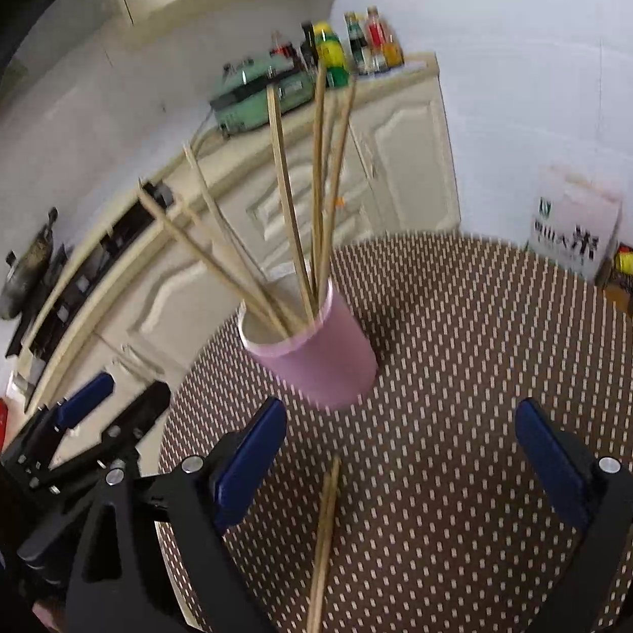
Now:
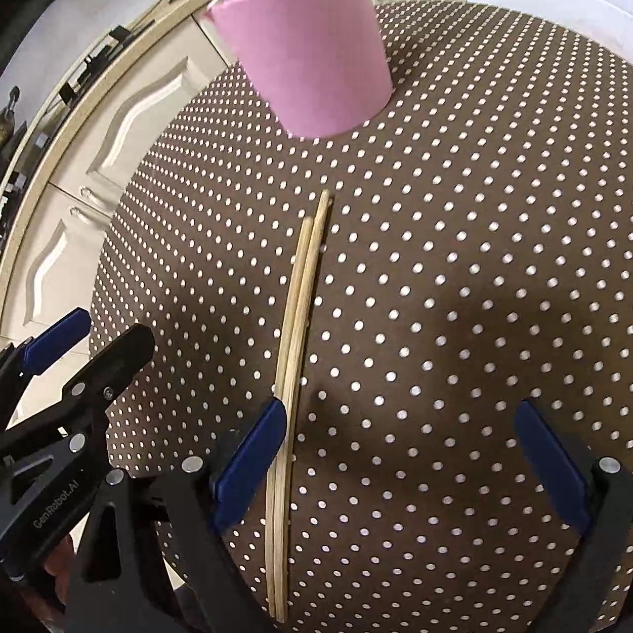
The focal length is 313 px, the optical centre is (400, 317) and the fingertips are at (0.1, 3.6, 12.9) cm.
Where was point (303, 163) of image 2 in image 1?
[320, 427]
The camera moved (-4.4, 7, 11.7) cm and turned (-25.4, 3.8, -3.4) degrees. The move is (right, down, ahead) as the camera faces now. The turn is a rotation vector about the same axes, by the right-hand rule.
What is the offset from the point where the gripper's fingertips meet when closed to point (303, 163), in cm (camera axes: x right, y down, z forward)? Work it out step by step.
Same point in image 1: (320, 427)
Lens distortion: too large to triangulate
Depth: about 15.5 cm
Right of the camera: about -5.5 cm
Down from the camera: about -8.7 cm
Offset = (right, down, depth) - fingertips = (-5.5, -8.7, 15.5) - (0.1, 3.6, 12.9) = (-5.6, -12.3, 2.6) cm
Between the fingers? no
